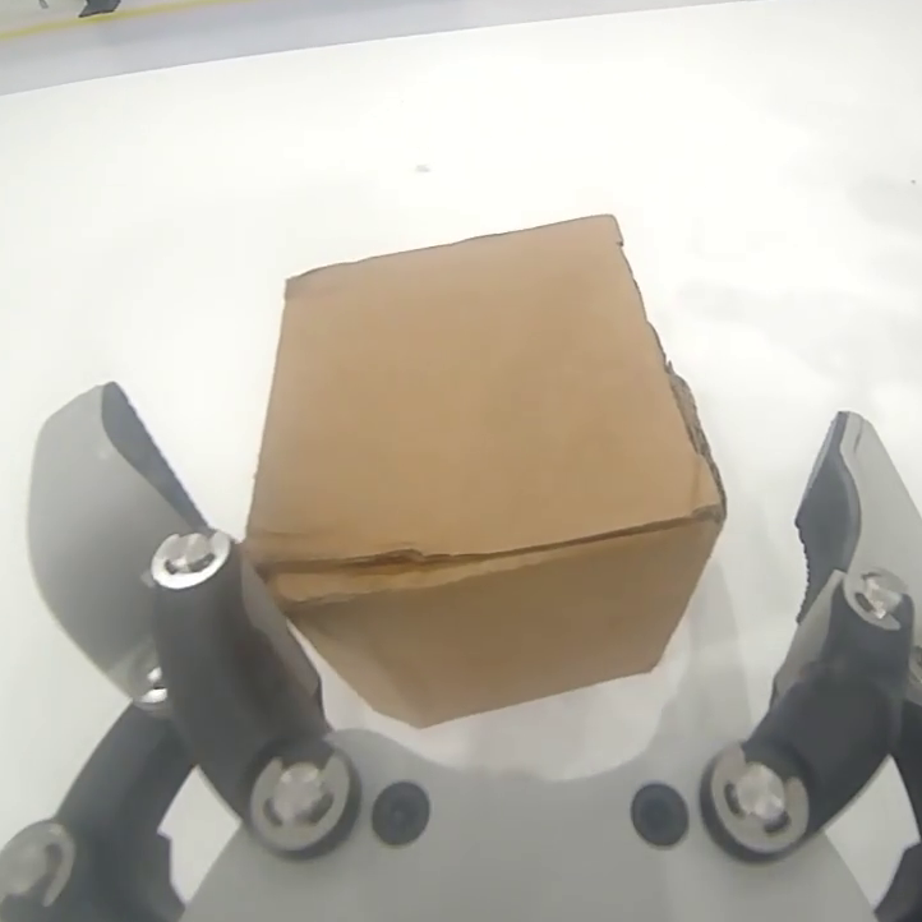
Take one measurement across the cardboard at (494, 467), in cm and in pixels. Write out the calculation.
Real size ≈ 8.3 cm
Edges: (248, 527), (697, 419)
Apparent size = √((697 − 248)² + (527 − 419)²) = 462 px
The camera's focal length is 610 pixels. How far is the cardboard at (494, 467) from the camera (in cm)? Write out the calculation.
Depth = focal length × real size / apparent size = 610 × 8.3 / 462 = 11.0 cm
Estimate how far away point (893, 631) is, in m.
0.08
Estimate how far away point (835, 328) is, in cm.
24.6
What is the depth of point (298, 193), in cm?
32.1
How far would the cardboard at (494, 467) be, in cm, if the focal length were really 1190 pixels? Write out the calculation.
Depth = focal length × real size / apparent size = 1190 × 8.3 / 462 = 21.4 cm
